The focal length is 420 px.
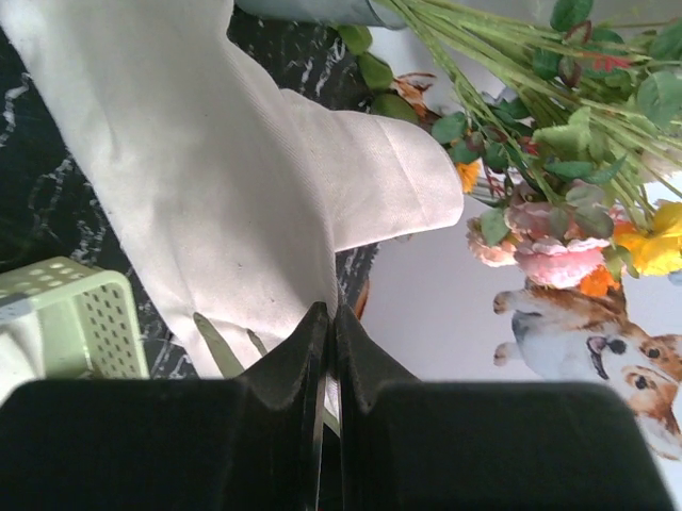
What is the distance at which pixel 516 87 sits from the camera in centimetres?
39.3

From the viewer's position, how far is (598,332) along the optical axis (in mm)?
732

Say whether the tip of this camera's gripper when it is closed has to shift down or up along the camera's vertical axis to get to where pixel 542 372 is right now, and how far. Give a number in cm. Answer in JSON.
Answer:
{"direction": "down", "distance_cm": 18.5}

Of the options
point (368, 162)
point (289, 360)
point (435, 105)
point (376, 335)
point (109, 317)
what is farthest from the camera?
point (376, 335)

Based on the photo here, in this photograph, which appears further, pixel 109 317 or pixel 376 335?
pixel 376 335

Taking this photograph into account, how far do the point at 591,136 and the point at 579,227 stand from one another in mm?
79

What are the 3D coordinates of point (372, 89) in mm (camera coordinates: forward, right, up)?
(677, 64, 276)

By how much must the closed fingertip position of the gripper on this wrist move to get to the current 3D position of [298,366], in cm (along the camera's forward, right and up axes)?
(-6.2, -0.6, -0.4)

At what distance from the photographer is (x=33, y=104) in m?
0.302

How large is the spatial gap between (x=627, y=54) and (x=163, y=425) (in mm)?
423

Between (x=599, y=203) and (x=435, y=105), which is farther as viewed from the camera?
(x=435, y=105)

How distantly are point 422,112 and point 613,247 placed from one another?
1.391 feet

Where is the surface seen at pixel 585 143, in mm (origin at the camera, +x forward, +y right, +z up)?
(354, 216, 100)

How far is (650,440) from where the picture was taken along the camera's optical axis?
65.5cm

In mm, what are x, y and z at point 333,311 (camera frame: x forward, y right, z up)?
(140, 0, -17)

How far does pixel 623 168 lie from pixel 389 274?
573mm

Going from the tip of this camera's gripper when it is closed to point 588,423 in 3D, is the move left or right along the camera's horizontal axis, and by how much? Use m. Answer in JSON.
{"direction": "right", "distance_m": 0.020}

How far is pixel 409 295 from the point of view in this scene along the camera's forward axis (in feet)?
2.961

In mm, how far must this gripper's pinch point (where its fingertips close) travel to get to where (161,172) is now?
87

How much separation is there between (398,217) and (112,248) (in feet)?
1.051

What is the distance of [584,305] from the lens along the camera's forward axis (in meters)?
0.755

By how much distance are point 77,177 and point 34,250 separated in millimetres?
68

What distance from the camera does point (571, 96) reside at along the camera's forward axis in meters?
0.372

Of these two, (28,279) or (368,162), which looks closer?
(368,162)

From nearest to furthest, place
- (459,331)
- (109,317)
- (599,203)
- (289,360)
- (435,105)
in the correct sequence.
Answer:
(289,360) < (109,317) < (599,203) < (435,105) < (459,331)

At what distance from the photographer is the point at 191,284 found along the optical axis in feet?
0.602

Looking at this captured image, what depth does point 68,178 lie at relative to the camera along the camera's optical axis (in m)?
0.336
